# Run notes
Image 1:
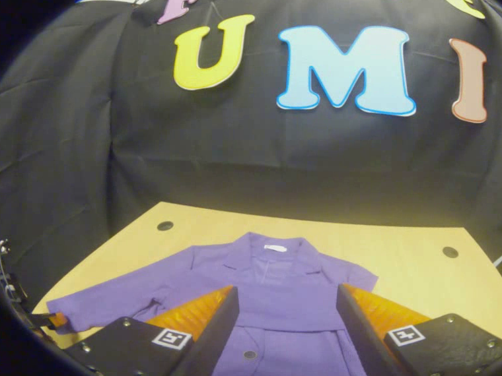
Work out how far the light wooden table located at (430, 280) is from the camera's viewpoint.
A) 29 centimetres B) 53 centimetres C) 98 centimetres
A) 29 centimetres
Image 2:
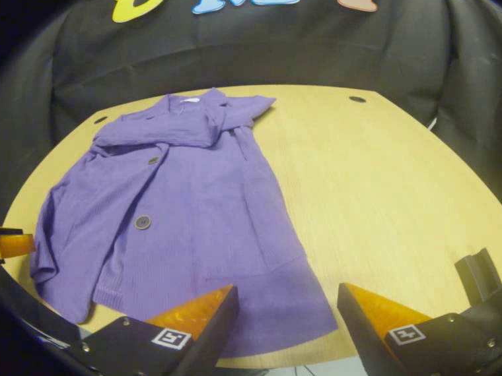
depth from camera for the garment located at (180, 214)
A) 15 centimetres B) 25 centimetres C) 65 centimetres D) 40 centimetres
B) 25 centimetres
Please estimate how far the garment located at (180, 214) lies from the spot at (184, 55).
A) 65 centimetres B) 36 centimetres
A) 65 centimetres
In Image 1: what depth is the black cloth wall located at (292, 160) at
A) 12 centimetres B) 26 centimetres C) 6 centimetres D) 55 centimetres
D) 55 centimetres
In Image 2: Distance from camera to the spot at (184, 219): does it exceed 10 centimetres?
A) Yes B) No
A) Yes
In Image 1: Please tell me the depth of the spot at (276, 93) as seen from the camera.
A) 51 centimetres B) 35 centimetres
A) 51 centimetres
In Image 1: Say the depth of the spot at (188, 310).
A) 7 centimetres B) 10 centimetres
B) 10 centimetres
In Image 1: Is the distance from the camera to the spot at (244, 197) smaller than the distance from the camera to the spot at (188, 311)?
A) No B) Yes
A) No
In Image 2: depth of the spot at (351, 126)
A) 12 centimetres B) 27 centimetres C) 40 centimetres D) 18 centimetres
C) 40 centimetres
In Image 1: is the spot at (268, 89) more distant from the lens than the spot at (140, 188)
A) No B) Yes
A) No
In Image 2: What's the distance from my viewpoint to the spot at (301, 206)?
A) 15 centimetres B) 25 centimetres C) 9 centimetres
B) 25 centimetres
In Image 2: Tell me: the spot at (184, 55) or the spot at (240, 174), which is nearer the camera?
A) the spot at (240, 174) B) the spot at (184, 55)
A) the spot at (240, 174)
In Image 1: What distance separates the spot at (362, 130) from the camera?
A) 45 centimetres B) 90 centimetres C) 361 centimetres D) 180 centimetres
A) 45 centimetres
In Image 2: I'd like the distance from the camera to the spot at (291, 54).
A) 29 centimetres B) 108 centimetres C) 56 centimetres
C) 56 centimetres
